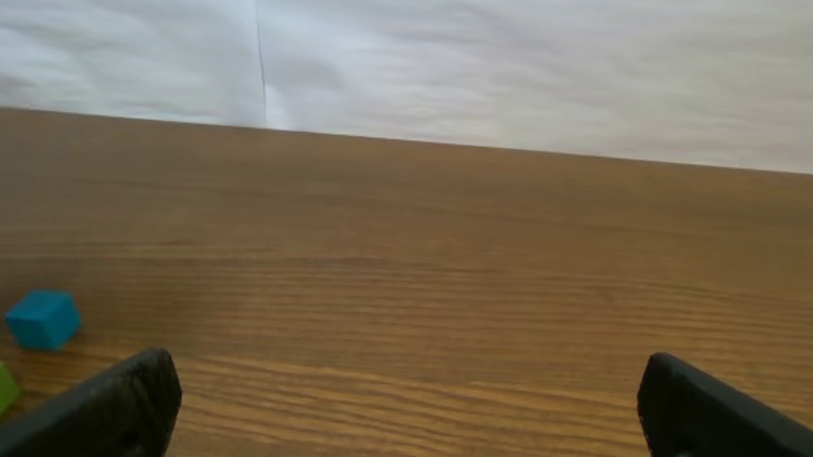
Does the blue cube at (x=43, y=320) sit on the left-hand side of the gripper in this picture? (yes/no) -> Yes.
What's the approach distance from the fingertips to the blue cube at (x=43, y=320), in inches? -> 6.4 in.
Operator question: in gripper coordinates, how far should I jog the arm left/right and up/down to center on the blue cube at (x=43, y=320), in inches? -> 9.2 in left / 4.8 in down.
